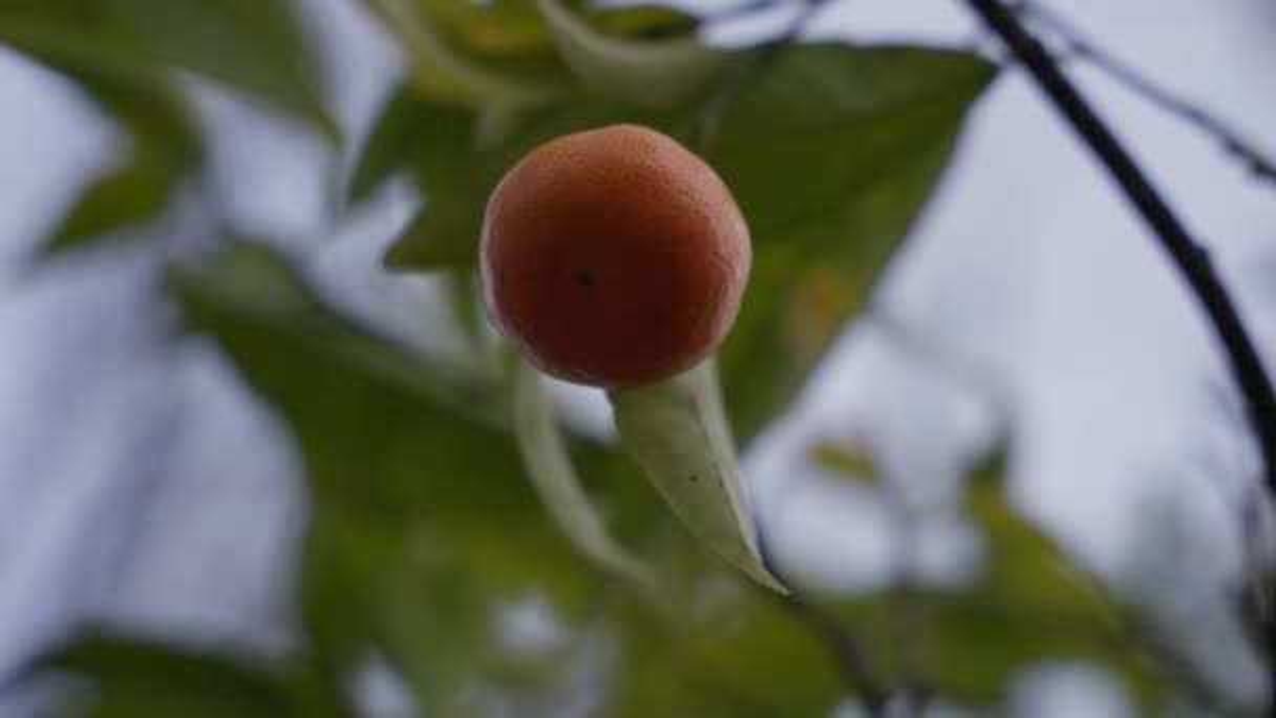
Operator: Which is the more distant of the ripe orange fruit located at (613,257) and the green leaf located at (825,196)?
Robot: The green leaf
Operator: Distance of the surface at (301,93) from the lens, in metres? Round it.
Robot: 0.51 metres
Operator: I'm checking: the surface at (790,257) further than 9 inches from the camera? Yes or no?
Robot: Yes
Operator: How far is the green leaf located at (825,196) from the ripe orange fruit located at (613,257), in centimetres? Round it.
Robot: 9 centimetres
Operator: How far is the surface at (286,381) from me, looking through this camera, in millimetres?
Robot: 543 millimetres
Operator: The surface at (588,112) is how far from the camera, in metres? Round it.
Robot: 0.40 metres
